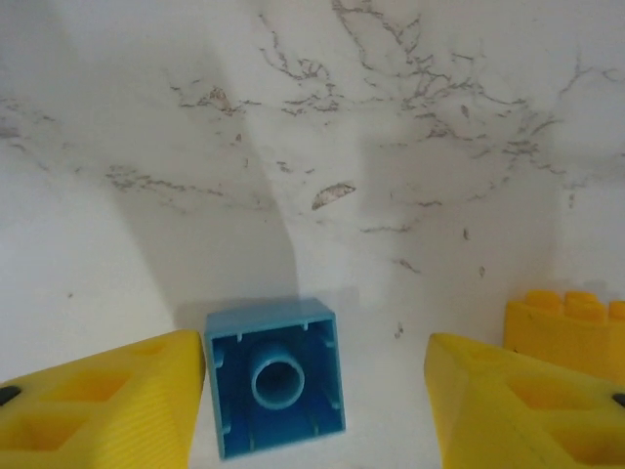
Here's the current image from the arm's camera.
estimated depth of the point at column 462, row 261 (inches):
5
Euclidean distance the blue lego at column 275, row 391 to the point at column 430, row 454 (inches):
3
